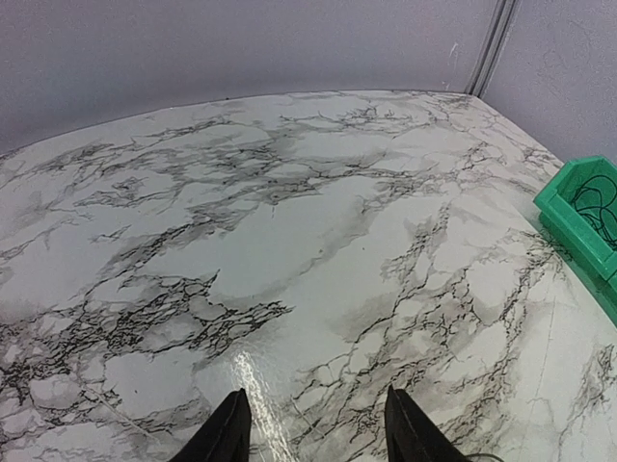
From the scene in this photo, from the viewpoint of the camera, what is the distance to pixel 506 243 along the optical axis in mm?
281

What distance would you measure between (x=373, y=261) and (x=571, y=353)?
19.2 cm

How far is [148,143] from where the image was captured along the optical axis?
31.4cm

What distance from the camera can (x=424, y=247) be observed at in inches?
10.29

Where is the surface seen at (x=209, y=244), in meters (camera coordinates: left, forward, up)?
(0.078, 0.234, -0.005)

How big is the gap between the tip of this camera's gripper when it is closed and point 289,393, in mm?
85

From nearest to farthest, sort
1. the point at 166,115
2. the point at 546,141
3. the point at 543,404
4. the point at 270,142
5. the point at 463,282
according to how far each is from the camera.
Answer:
the point at 543,404 → the point at 463,282 → the point at 270,142 → the point at 166,115 → the point at 546,141

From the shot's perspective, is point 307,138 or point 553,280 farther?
point 307,138

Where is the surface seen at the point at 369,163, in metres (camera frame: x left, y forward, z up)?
(-0.058, 0.336, 0.079)

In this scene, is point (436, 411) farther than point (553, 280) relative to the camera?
No

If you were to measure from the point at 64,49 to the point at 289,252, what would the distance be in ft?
1.232

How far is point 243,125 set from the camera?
0.357m

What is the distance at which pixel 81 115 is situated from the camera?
13.30 inches

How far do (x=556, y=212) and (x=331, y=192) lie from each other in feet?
0.787

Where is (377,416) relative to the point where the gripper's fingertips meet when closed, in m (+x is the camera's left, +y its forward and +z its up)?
(-0.035, 0.072, -0.049)

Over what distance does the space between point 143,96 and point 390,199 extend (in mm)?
347

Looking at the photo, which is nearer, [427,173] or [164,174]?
[164,174]

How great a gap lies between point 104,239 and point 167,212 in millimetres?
57

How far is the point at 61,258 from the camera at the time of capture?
0.202 meters

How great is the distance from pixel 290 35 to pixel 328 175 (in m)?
0.251

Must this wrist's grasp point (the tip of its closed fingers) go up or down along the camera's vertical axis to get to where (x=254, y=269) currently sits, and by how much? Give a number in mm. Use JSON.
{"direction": "up", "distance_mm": 31}

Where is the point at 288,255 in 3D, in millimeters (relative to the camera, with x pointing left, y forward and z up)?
(19, 238, -13)

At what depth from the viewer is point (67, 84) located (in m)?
0.301

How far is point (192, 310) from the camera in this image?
0.196 m

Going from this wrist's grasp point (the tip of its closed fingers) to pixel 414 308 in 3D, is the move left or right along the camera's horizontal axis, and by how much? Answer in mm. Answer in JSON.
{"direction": "right", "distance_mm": 69}

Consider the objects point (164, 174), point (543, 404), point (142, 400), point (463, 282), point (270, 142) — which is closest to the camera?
point (142, 400)

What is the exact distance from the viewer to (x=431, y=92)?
541 millimetres
